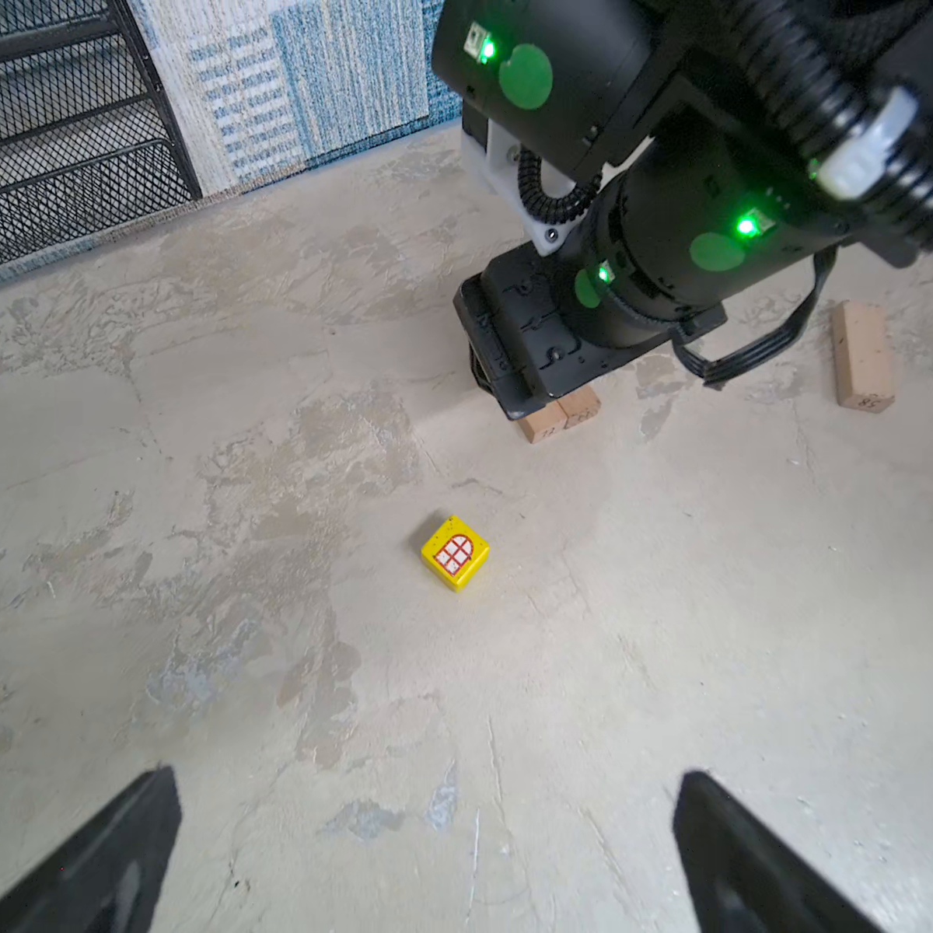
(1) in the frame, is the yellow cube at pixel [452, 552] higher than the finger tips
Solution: Yes.
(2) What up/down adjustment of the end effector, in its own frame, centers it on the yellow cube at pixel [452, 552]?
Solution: 0.093 m down.
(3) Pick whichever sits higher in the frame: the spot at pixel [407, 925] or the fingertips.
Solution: The fingertips.
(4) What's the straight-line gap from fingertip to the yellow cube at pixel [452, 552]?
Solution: 0.202 m.
